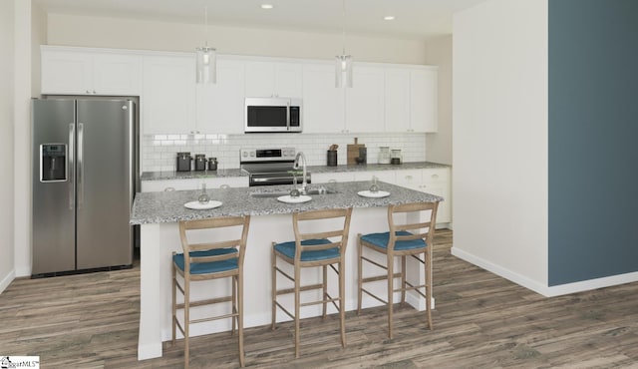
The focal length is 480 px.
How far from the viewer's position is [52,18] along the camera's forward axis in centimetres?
548

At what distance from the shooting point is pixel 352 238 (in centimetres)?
383

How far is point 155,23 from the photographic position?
583 centimetres

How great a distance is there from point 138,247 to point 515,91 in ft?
14.6

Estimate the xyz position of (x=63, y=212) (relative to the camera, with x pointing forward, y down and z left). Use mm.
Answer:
(4805, 286, 2573)

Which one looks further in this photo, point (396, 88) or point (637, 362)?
point (396, 88)

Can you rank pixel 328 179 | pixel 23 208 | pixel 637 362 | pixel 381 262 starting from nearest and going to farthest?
pixel 637 362 → pixel 381 262 → pixel 23 208 → pixel 328 179

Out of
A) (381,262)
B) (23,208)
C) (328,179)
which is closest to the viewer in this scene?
(381,262)

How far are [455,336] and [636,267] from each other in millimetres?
2452

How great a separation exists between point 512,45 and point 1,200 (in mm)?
4949

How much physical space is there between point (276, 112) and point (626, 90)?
12.4 feet

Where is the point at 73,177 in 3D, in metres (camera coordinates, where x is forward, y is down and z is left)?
(4.78, -0.07, 2.46)

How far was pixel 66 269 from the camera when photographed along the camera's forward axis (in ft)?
15.9

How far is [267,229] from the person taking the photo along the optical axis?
3.56 metres

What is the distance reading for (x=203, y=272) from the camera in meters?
2.92

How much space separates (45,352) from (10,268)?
1954 mm

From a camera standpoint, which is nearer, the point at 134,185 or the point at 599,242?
the point at 599,242

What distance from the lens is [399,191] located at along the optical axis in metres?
3.99

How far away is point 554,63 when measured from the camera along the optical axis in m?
4.10

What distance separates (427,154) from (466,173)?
2.11 meters

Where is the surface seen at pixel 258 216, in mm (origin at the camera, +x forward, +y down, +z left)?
(3557, 241, 449)

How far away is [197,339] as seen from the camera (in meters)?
3.36

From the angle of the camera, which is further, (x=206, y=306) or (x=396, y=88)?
(x=396, y=88)
